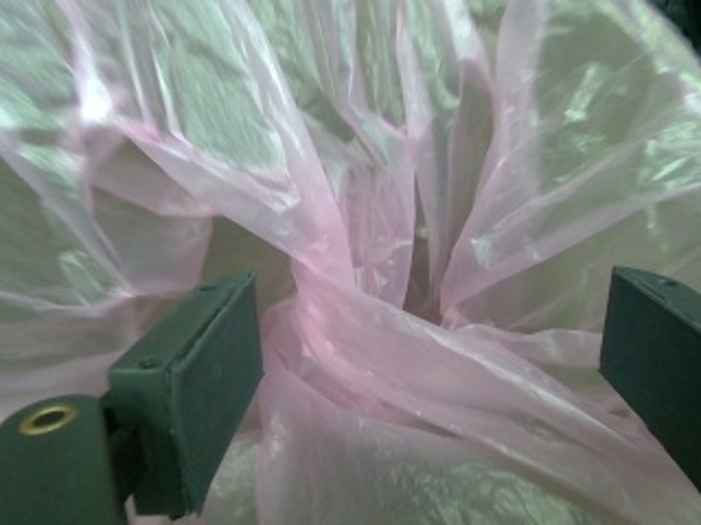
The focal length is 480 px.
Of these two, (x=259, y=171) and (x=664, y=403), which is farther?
(x=259, y=171)

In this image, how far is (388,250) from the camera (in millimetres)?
138

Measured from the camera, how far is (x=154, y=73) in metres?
0.107

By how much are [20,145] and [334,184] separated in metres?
0.068

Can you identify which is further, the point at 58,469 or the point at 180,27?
the point at 180,27

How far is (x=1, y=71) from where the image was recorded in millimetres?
96

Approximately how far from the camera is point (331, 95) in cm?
13.2

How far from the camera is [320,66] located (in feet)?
0.430

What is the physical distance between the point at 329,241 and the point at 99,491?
8.0 centimetres

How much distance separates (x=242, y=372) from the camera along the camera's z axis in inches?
3.53

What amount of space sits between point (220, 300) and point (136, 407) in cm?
2.5

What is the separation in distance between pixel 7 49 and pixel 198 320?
0.067 metres

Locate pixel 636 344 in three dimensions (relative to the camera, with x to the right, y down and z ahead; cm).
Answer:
(5.1, 1.5, 8.0)

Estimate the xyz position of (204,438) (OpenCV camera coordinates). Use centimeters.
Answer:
(-2.1, 2.6, 7.3)

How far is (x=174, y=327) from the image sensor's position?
0.252 feet

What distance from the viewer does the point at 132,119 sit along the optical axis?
0.346ft

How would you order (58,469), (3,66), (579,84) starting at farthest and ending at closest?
(579,84) → (3,66) → (58,469)

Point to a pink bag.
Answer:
(388, 329)
